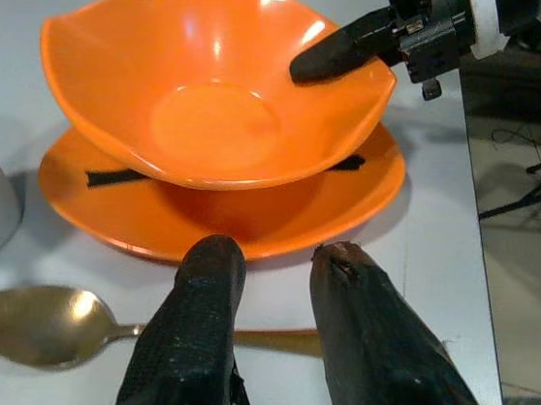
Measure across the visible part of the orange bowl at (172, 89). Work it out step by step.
Physical size ≈ 17.8 cm
Opposite edges: (50, 89), (392, 89)
Apparent size = 392 - 50 = 342 px
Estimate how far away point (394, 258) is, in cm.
21.3
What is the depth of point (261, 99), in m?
0.29
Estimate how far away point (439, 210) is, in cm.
23.4
